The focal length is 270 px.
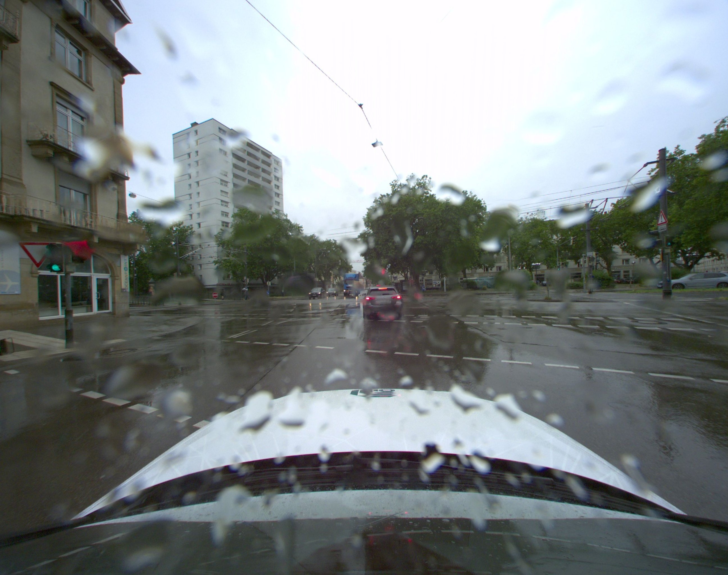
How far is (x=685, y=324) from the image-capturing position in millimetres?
8009

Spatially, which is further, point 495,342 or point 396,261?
point 396,261

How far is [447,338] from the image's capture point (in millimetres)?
7358

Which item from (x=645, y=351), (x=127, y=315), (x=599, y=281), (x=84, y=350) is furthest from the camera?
(x=599, y=281)

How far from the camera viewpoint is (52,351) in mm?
7544

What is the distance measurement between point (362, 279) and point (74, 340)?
397 inches

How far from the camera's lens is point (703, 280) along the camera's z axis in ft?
80.1

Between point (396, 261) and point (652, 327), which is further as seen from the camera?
point (396, 261)

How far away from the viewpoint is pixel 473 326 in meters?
8.81

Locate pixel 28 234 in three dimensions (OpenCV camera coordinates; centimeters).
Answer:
(-1432, -212, 1146)

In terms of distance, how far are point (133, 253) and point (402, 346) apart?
17.3 meters

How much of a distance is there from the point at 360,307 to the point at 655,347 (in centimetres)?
842

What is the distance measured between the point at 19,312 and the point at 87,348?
23.9 feet

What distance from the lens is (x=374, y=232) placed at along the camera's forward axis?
47204 mm

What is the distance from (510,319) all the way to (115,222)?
21794 mm

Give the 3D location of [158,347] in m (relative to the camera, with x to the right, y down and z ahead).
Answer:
(-5.95, 1.70, 7.68)

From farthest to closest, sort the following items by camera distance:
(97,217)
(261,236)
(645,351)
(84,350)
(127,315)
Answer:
(261,236)
(127,315)
(97,217)
(84,350)
(645,351)

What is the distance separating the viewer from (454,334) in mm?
8028

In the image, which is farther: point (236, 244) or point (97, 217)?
point (236, 244)

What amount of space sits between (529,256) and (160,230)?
8873cm

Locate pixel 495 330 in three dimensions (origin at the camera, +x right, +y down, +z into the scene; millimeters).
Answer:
(3778, 1320, 8158)

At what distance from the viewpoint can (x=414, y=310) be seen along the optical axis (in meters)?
11.0

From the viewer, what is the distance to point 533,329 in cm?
810
